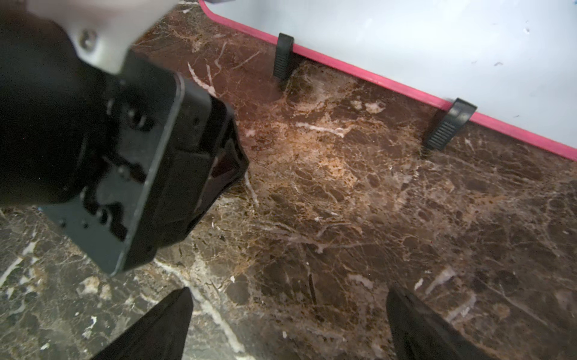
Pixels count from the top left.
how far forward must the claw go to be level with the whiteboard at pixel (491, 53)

83 mm

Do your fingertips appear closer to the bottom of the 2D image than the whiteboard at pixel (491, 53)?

Yes

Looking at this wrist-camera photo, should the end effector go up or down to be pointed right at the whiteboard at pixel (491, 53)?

Up

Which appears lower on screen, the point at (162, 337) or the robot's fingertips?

The point at (162, 337)

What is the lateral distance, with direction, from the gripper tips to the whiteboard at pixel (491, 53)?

125 mm right

